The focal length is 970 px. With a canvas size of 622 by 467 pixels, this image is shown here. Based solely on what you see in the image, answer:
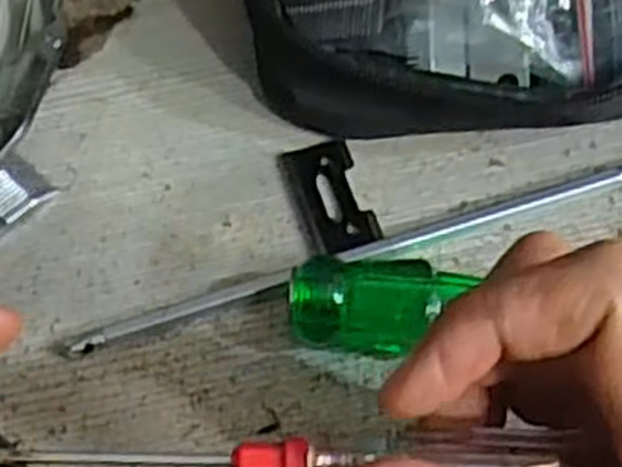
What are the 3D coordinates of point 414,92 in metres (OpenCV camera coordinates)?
(0.031, -0.043, 0.297)

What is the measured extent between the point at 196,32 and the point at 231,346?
4.89 inches

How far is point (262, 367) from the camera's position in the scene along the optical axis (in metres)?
0.281

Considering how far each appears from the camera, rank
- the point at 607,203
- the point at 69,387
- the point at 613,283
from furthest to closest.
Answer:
1. the point at 607,203
2. the point at 69,387
3. the point at 613,283

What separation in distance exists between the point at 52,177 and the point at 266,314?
0.087 metres

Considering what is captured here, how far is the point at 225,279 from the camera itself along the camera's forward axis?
0.973ft

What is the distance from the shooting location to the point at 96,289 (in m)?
0.294

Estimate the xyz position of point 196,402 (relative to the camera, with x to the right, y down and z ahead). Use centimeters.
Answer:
(-3.3, 4.8, 27.6)

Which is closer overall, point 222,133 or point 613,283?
point 613,283

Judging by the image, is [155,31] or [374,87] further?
[155,31]

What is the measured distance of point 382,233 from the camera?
11.92 inches

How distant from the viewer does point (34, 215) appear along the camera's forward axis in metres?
0.308

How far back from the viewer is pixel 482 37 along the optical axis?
309 mm

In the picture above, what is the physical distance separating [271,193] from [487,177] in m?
0.070

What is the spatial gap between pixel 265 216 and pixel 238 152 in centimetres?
2.7

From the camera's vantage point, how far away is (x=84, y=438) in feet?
0.889

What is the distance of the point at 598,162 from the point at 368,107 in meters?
0.077

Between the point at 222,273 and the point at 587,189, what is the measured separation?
11.8 centimetres

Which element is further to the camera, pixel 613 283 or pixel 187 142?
pixel 187 142

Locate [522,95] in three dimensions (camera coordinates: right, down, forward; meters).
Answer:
(0.063, -0.041, 0.294)

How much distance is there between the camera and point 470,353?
18.0 centimetres

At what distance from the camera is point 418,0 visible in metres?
0.311

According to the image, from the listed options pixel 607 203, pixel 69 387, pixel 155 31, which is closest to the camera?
pixel 69 387
